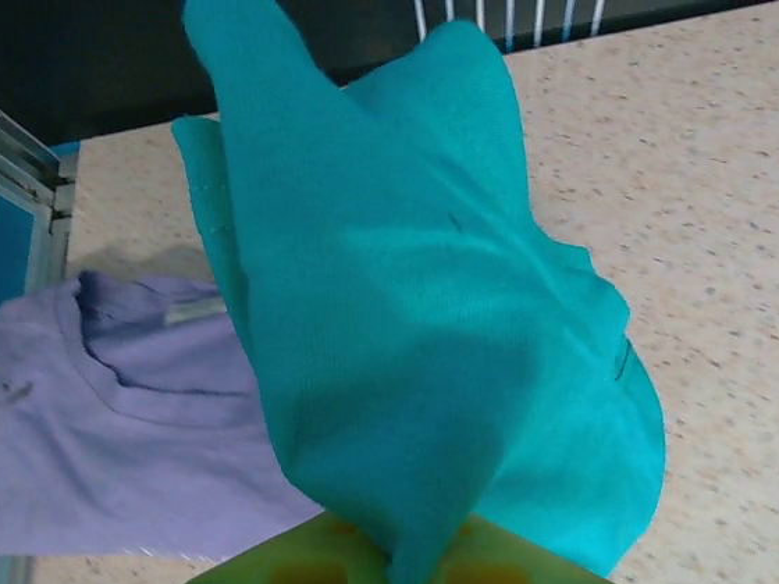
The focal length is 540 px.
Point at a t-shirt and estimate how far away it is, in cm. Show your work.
Location: (109, 420)
Opposite edges: (134, 550), (141, 279)
Size in pixels = √((141 - 134)² + (550 - 279)²) = 271 px
Physical size ≈ 14.5 cm
Depth = focal length · physical size / size in pixels = 540 · 14.5 / 271 = 28.9 cm
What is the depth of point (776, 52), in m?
0.32
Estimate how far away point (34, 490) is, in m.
0.28
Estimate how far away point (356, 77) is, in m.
0.37
